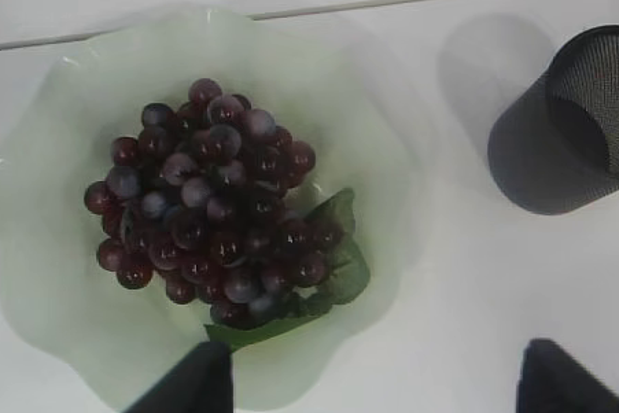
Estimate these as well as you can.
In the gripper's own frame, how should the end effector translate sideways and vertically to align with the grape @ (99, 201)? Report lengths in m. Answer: Left: 0.146 m and down: 0.054 m.
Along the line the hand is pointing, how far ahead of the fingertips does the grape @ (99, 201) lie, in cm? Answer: 24.1 cm.
